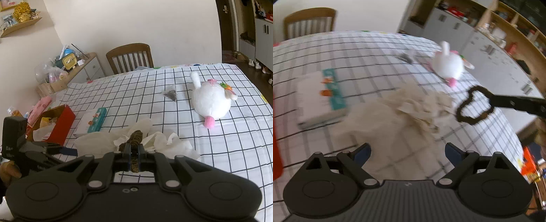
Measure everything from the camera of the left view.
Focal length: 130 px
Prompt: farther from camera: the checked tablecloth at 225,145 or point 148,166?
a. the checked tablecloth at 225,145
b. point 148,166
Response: a

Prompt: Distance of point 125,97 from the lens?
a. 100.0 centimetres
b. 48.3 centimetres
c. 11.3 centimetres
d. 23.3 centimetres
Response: b

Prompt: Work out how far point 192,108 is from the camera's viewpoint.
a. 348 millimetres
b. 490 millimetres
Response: a

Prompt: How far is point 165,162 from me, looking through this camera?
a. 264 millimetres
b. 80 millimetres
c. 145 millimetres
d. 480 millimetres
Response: b

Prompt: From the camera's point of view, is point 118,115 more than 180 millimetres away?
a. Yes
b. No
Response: a

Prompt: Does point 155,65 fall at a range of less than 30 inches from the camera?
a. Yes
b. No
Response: b

